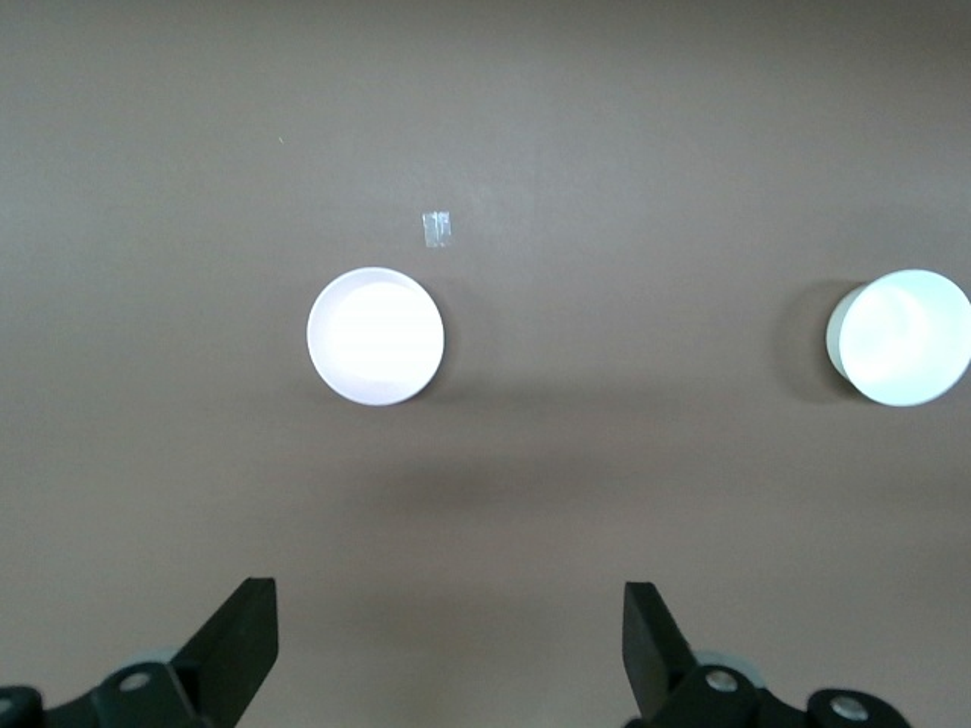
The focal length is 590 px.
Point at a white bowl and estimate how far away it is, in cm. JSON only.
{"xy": [906, 338], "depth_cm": 54.0}
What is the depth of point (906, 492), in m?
0.573
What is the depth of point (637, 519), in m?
0.578
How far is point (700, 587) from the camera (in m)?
0.588
